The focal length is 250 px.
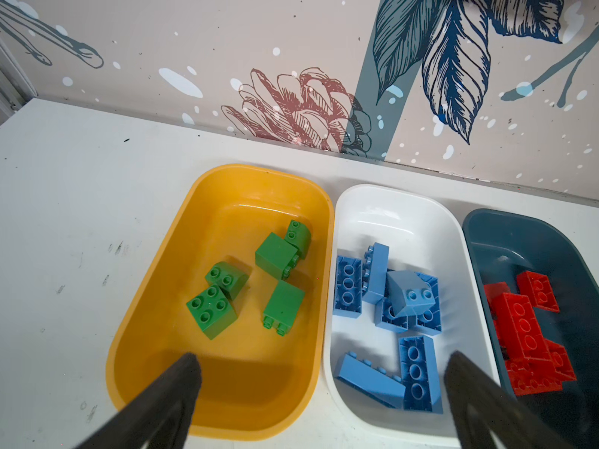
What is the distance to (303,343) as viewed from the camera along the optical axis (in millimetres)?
270

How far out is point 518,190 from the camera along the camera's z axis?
0.466m

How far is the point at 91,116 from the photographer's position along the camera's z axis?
16.79 inches

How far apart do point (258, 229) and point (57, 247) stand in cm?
22.4

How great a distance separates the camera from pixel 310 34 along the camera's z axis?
0.346m

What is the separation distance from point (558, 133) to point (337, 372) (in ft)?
1.709

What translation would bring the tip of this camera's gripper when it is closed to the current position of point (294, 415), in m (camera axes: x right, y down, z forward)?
(-0.011, 0.085, 0.098)

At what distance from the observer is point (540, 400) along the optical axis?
26.8 centimetres

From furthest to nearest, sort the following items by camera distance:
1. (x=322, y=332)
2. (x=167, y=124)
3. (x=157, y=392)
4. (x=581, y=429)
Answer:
1. (x=167, y=124)
2. (x=581, y=429)
3. (x=322, y=332)
4. (x=157, y=392)

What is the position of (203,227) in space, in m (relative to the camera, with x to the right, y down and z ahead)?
(-0.118, 0.003, 0.327)

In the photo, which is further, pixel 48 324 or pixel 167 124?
pixel 167 124

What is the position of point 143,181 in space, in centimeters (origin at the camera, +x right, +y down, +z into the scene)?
(-21.5, -5.7, 37.2)

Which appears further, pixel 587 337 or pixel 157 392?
pixel 587 337

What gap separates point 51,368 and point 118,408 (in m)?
0.120

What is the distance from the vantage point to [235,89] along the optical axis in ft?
1.370

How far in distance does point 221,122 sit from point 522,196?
57.4cm

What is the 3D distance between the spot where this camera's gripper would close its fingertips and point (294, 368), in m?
0.189

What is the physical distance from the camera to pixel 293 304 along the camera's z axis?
268 mm

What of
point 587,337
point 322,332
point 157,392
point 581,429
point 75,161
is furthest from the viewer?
point 75,161

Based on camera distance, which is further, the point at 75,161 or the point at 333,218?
the point at 75,161

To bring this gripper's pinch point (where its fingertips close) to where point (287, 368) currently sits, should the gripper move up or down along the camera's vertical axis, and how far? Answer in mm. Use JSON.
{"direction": "down", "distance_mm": 89}

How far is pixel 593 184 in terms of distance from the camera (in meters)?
0.459

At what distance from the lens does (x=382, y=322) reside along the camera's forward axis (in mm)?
277

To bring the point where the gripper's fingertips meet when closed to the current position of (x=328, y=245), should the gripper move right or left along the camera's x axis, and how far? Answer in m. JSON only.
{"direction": "right", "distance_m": 0.024}

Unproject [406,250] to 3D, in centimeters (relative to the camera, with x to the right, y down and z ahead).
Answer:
(15.4, 3.4, 35.1)

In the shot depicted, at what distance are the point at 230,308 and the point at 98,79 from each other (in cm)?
43.2

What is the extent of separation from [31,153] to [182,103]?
0.208 m
